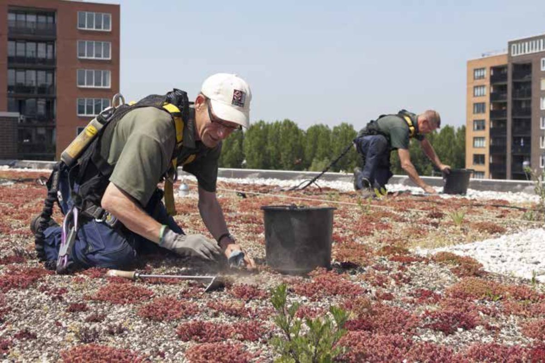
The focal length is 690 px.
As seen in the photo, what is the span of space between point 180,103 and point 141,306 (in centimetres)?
166

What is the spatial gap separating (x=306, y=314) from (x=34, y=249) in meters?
3.67

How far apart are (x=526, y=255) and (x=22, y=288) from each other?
5316 millimetres

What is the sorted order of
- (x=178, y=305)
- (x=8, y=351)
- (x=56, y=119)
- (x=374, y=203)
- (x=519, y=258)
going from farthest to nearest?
(x=56, y=119) > (x=374, y=203) > (x=519, y=258) > (x=178, y=305) > (x=8, y=351)

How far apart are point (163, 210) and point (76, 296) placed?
1668 millimetres

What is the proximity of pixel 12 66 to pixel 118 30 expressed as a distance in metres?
12.1

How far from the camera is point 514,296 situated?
5.77 metres

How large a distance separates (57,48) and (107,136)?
73.1 m

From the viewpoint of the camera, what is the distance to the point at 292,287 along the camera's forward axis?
19.0 ft

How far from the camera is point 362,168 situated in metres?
14.9

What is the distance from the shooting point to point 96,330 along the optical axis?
14.9ft

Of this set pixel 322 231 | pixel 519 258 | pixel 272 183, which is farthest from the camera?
pixel 272 183

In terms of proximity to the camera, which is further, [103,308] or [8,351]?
[103,308]

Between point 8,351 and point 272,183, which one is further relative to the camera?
point 272,183

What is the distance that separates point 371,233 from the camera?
948 cm

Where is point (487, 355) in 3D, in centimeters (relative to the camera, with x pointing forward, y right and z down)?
(421, 132, 107)

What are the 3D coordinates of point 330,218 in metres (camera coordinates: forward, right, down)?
(6.46, 0.55, 0.35)

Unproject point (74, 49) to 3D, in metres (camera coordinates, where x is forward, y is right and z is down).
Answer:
(74.38, -21.50, -14.31)

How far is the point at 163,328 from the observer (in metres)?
4.63

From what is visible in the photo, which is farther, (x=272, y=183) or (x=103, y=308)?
(x=272, y=183)

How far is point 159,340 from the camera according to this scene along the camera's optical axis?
174 inches

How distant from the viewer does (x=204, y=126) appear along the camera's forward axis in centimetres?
557

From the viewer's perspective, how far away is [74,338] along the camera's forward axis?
4.38 metres
